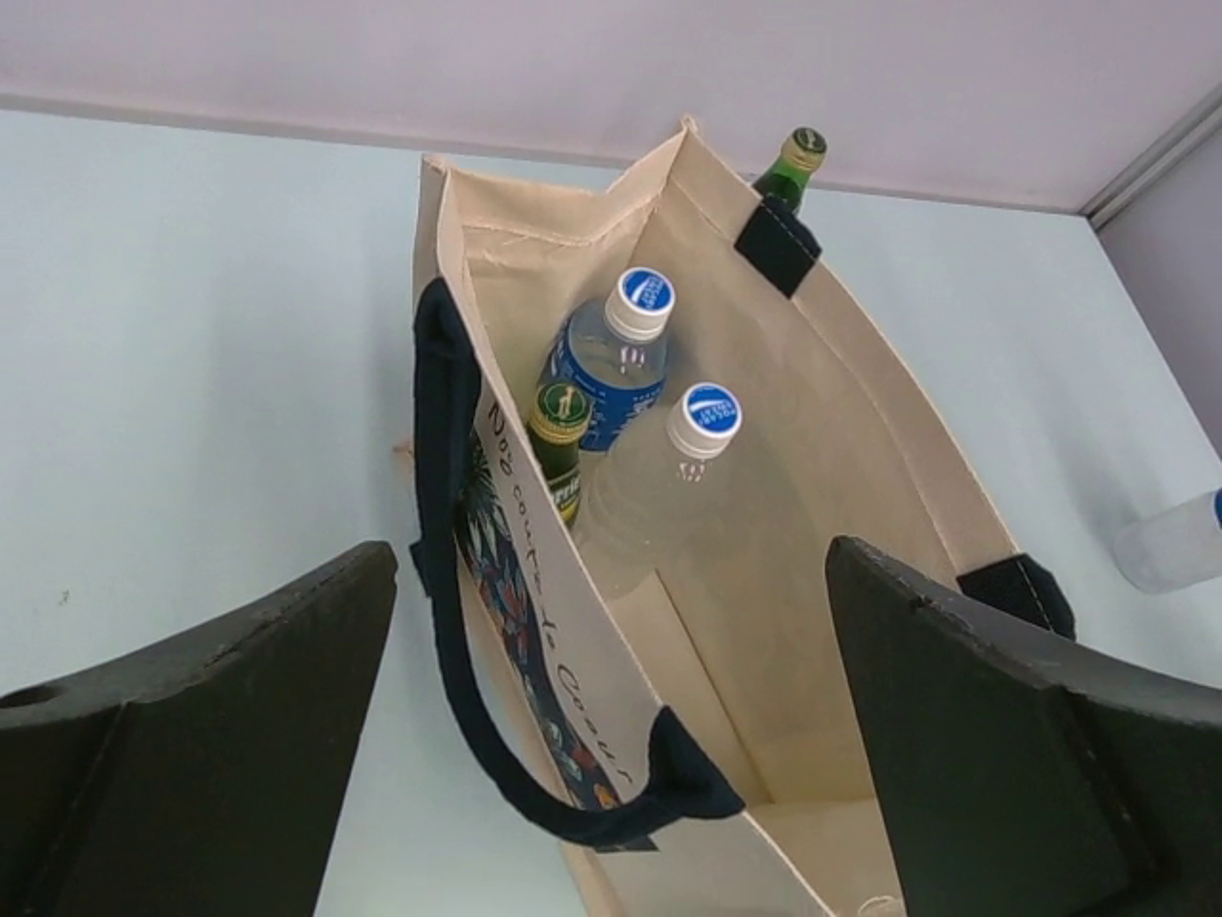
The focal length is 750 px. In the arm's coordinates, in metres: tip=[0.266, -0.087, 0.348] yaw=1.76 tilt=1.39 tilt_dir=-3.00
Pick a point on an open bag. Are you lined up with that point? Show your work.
Open bag: pixel (860, 447)
Where the gripper would land if lowered straight down: (488, 722)
Gap right in the image ≈ 0.156 m
Gap up in the image ≈ 0.117 m
Image right, in the arm's axes = (cos(yaw), sin(yaw)) = (cos(1.76), sin(1.76)) = (-0.188, 0.982)
Image up, in the arm's axes = (-sin(yaw), cos(yaw)) = (-0.982, -0.188)
Move = gap right × image right + gap up × image up = 0.156 × (-0.188, 0.982) + 0.117 × (-0.982, -0.188) = (-0.144, 0.131) m
New position = tip + move = (0.266, -0.087) + (-0.144, 0.131) = (0.122, 0.044) m
Distance to move = √((-0.144)² + 0.131²) = 0.195 m
Lined up (within 0.02 m)? 0.195 ≥ 0.02, so no
